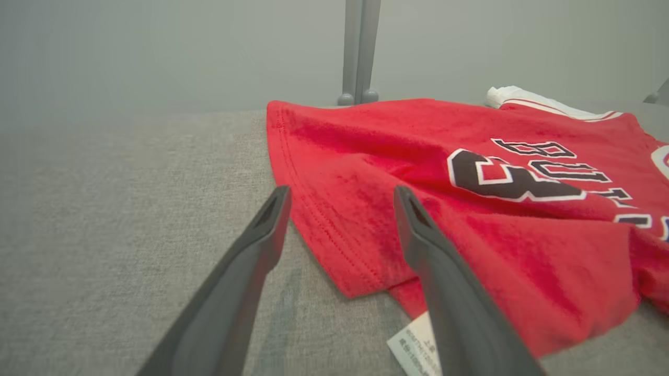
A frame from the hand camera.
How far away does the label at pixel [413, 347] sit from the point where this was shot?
Estimated at 0.117 m.
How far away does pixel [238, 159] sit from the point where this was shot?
Estimated at 0.214 m.
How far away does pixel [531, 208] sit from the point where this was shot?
Estimated at 0.157 m.
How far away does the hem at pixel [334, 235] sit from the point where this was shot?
Estimated at 0.152 m.
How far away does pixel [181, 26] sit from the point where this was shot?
Estimated at 0.471 m.
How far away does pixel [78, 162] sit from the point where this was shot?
Estimated at 0.209 m.
